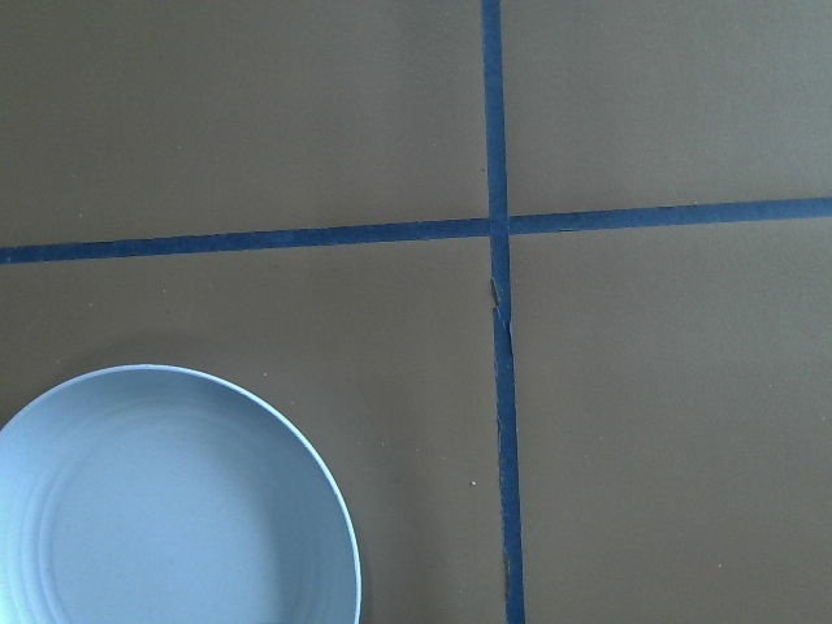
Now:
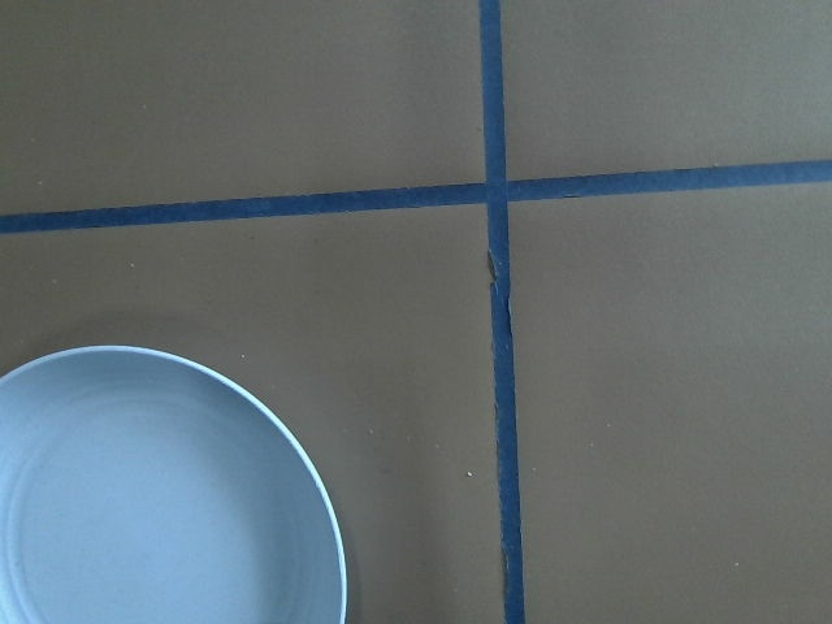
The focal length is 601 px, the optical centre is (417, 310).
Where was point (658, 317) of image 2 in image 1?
[645, 340]
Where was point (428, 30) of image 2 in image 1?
[437, 81]
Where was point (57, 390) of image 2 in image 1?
[94, 406]
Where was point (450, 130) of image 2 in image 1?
[456, 170]
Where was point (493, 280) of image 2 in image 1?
[495, 305]
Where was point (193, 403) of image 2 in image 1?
[219, 418]
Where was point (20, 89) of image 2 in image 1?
[63, 129]
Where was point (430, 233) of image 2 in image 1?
[438, 263]
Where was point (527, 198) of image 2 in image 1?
[526, 231]
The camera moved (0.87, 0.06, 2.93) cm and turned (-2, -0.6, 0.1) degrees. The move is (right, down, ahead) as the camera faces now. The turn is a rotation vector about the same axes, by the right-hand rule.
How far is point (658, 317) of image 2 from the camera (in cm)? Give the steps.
Same point in image 1: (645, 340)
Lens distortion: small
Corrected for the turn = (645, 340) rotated by (2, 0.6, -0.1) degrees = (652, 319)
Parallax in x = 652 - 658 = -6 px, too small to triangulate
Estimated depth ~ 29.3 cm
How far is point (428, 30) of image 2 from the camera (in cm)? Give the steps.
Same point in image 1: (437, 81)
Lens distortion: small
Corrected for the turn = (437, 81) rotated by (2, 0.6, -0.1) degrees = (443, 57)
Parallax in y = 57 - 30 = 27 px
Pixels from centre = 57 - 310 = -253 px
Depth = (focal length * move down - pixels from centre * move ahead) / parallax = (601 * 0.06 - (-253) * 2.93) / 27 = (36.06 - (-741.29)) / 27 = 777.35 / 27 = 28.8 cm
